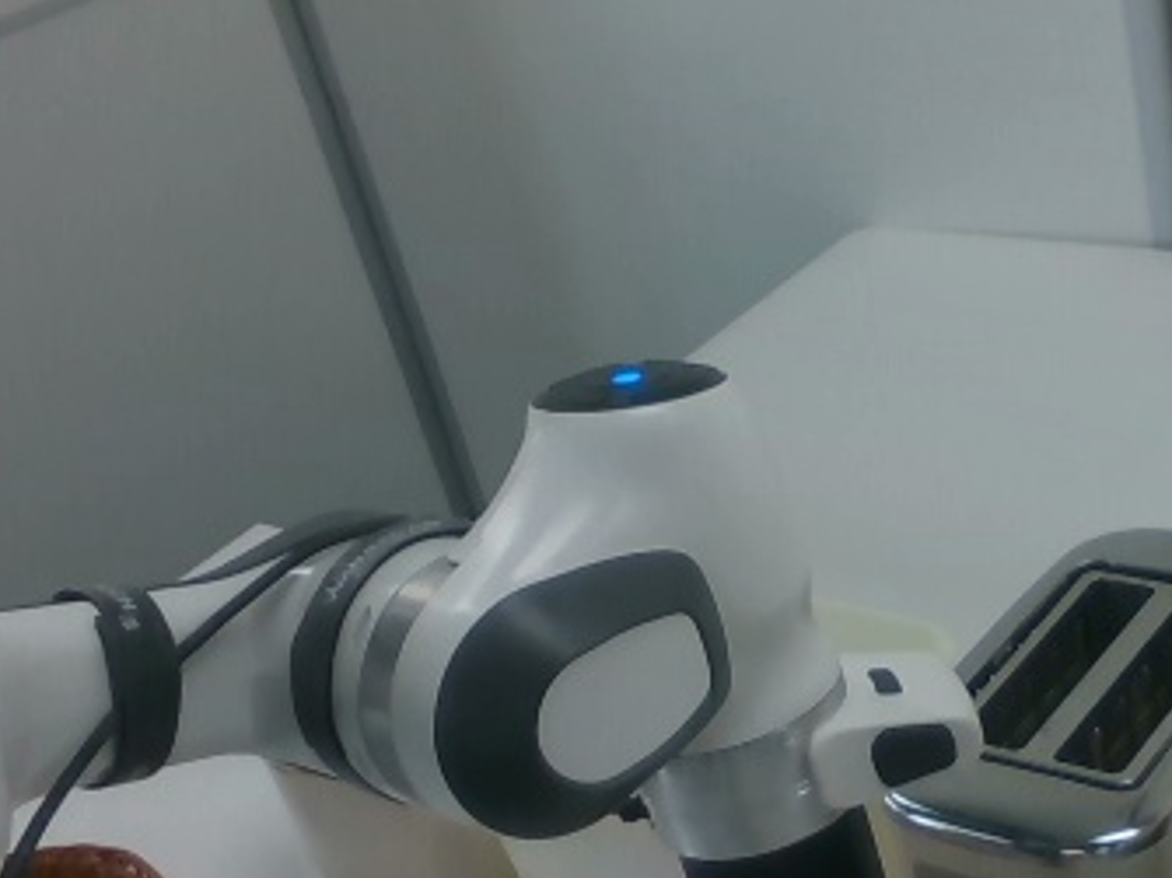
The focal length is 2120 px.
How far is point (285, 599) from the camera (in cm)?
73.9
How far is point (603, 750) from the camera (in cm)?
68.9
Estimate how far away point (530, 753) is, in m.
0.67
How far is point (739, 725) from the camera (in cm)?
75.3
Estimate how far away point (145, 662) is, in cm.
70.6
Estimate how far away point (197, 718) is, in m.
0.73
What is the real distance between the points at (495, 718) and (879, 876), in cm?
21.2
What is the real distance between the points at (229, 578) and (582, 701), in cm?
15.1
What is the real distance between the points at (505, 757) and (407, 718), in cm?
3.5
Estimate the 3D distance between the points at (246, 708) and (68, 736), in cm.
7.2
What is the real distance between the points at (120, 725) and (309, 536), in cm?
10.3
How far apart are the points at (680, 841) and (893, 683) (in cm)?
9.9
